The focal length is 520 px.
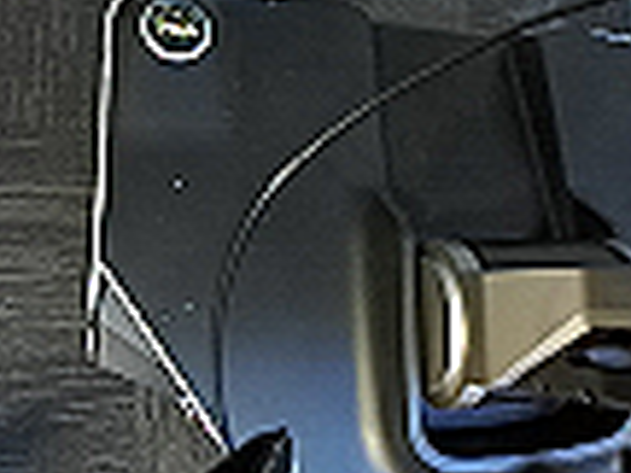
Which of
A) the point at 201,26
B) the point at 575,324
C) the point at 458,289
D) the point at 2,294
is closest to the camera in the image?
the point at 575,324

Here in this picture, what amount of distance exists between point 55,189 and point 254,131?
34.6cm

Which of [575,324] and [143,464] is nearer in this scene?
[575,324]

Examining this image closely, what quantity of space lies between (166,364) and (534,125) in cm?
42.4

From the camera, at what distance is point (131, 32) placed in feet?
1.411

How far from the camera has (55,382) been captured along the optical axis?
0.631 m

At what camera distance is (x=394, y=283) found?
402 mm

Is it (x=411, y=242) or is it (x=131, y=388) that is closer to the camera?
(x=411, y=242)

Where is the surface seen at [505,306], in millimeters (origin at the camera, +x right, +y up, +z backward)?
(116, -43, -311)

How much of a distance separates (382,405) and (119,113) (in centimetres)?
30.1

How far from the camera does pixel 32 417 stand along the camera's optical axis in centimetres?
62.0

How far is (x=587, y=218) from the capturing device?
48.4 centimetres

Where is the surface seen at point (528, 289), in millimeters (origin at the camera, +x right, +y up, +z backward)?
(124, -31, -296)

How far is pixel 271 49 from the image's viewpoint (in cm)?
45.8

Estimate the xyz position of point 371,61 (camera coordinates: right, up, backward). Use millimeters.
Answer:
(52, 162, -480)

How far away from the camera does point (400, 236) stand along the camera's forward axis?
0.405 m

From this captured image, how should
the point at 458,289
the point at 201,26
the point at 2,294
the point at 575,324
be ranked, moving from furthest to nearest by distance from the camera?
1. the point at 2,294
2. the point at 201,26
3. the point at 458,289
4. the point at 575,324

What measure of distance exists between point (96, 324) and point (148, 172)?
12.5cm

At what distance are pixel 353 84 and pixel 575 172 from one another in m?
0.238

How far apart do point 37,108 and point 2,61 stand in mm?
67

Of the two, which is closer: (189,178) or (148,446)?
(189,178)

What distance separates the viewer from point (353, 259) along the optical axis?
0.426 m

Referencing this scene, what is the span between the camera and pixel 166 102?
425 millimetres
